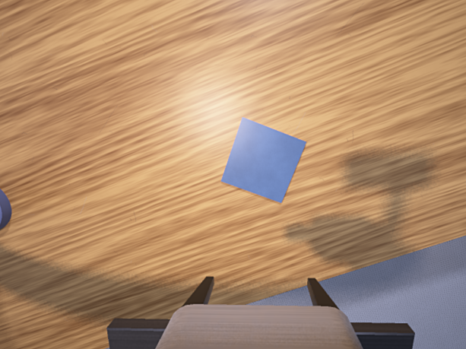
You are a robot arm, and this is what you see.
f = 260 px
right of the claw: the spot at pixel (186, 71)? no
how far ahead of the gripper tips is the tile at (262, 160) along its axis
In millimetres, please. Looks like 280 millimetres.
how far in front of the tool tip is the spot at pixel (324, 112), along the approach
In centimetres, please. 28.3 centimetres from the fingertips.
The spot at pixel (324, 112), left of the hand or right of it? Right, I think.
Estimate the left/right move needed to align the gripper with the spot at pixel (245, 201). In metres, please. I'd say 0.027 metres left.
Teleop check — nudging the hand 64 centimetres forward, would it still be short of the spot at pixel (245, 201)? no
